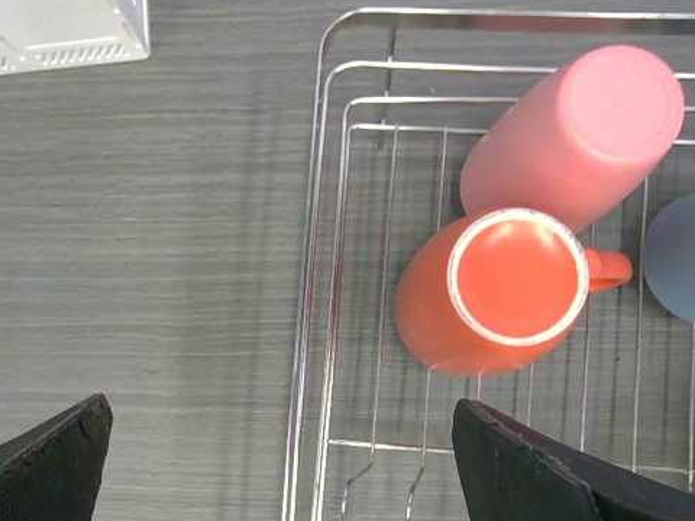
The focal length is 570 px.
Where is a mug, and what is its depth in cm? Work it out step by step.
Pixel: (490, 295)
Edges: (447, 226), (554, 345)
Span in the image = sqrt((554 - 447)^2 + (345 - 226)^2) = 160 px
Actual span ≈ 6.9 cm
Distance from the camera = focal length * actual span / span in the image = 570 * 6.9 / 160 = 24.6 cm
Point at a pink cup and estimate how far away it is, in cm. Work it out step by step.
Pixel: (574, 148)
Edges: (524, 96), (625, 197)
Span in the image = sqrt((625 - 524)^2 + (197 - 96)^2) = 143 px
Actual span ≈ 6.2 cm
Distance from the camera = focal length * actual span / span in the image = 570 * 6.2 / 143 = 24.7 cm
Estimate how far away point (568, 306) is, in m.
0.227
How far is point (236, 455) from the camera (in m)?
0.366
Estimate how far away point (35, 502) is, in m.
0.105
